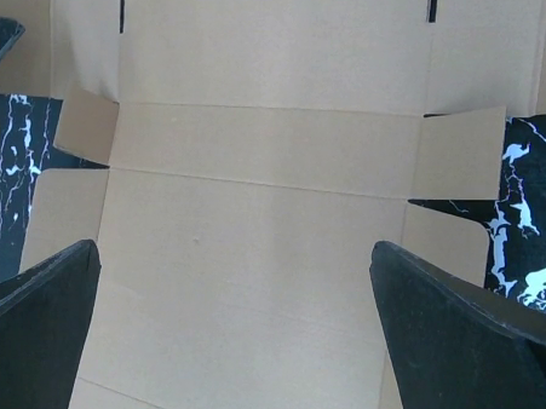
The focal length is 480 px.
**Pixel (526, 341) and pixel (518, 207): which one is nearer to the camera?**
It's pixel (526, 341).

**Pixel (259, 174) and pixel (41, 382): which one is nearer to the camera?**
It's pixel (41, 382).

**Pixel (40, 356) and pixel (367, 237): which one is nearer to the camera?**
It's pixel (40, 356).

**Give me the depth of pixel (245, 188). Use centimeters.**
36.3 cm from the camera.

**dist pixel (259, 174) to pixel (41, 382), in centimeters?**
About 26.8 cm.

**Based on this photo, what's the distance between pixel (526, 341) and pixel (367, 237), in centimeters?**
Looks like 25.4 cm.

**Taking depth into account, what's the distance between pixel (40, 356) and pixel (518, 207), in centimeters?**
approx 28.4 cm

